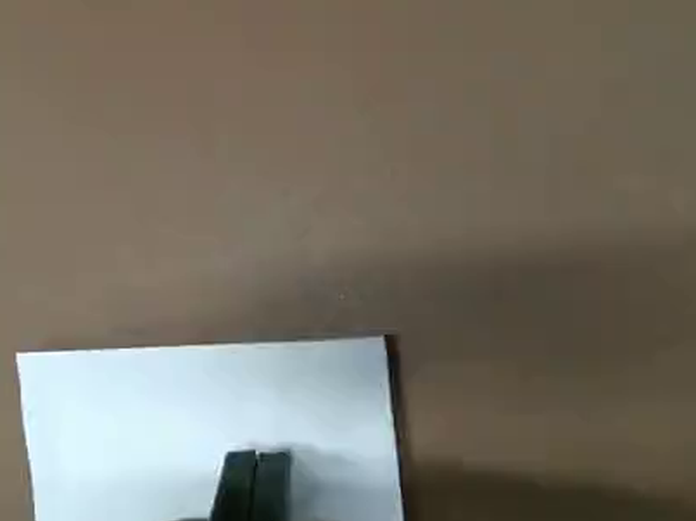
**Question:** What's the z-distance of the surface at column 467, row 464 from the camera in cm? Reply in plain English.
**Answer:** 14.8 cm or so.

**Question:** Which is farther from the spot the photo was taken from, the surface at column 171, row 425 or the surface at column 368, row 278? Reply in plain English.
**Answer:** It's the surface at column 171, row 425.

**Question:** Let me know the depth of the surface at column 297, row 94. (Unit: cm) Reply in plain English.
**Answer:** Somewhere near 16.7 cm.

**Question:** Check whether the distance from the camera to the surface at column 515, row 461 exceeds 30 cm. Return a boolean.
**Answer:** false

**Question:** what depth is the surface at column 449, row 418 at
(Unit: cm) Reply in plain English.
**Answer:** Looks like 14.9 cm.

**Question:** does the surface at column 259, row 28 sit further than 7 cm away from the lens
Return a boolean.
**Answer:** true

**Question:** Estimate the true distance between the surface at column 171, row 425 and the surface at column 515, row 461. (Unit: cm) Reply in plain English.
**Answer:** Approximately 9.7 cm.

